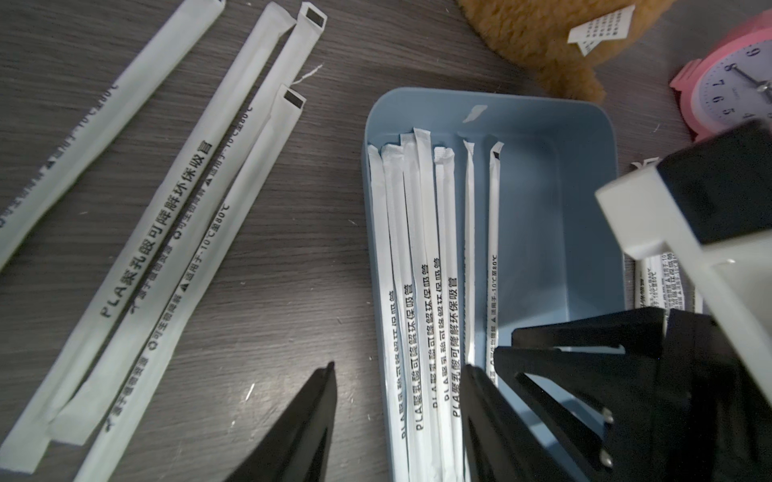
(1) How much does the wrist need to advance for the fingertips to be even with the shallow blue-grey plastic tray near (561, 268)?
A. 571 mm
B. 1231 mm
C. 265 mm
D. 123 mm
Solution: D
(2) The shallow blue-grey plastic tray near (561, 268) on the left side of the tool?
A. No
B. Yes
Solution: A
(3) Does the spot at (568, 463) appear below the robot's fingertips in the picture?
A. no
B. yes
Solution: B
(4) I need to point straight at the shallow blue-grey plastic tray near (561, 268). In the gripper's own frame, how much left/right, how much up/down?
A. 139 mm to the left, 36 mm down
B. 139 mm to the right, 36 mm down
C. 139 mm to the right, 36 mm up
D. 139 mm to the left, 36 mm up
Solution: B
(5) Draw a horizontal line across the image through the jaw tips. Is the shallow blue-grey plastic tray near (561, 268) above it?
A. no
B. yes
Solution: B
